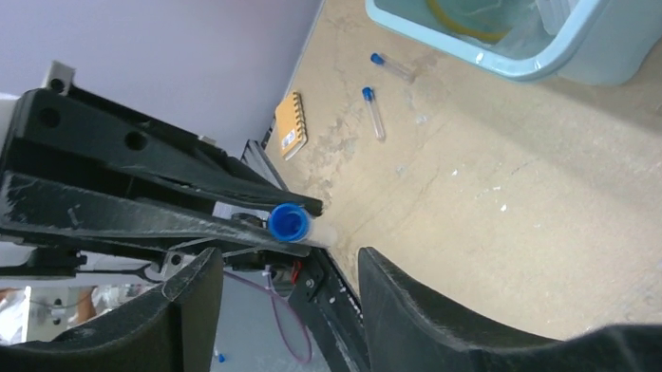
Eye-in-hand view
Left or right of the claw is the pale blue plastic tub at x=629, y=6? right
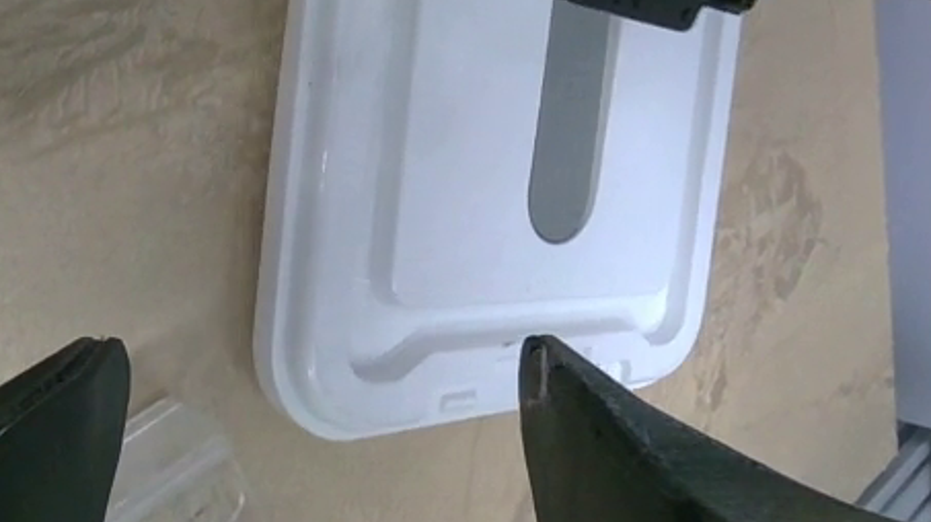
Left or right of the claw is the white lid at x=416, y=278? right
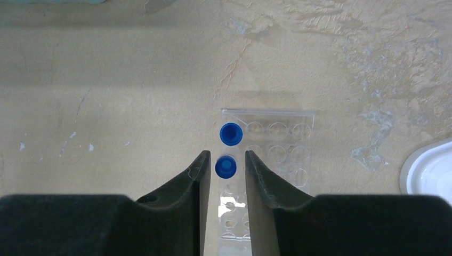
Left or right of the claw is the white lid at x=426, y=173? right
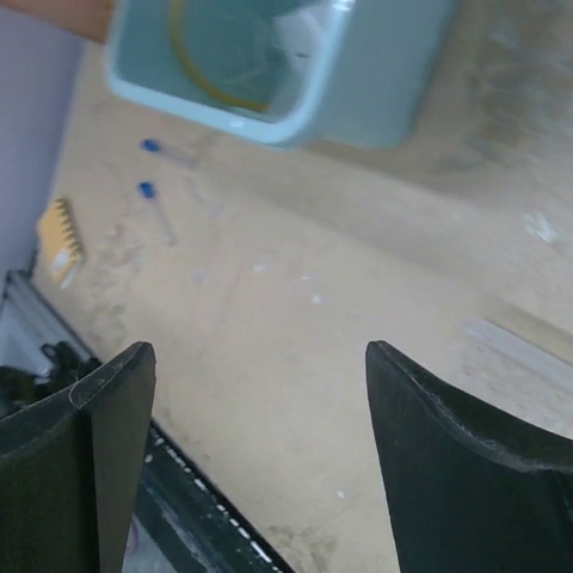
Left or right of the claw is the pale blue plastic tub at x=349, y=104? right
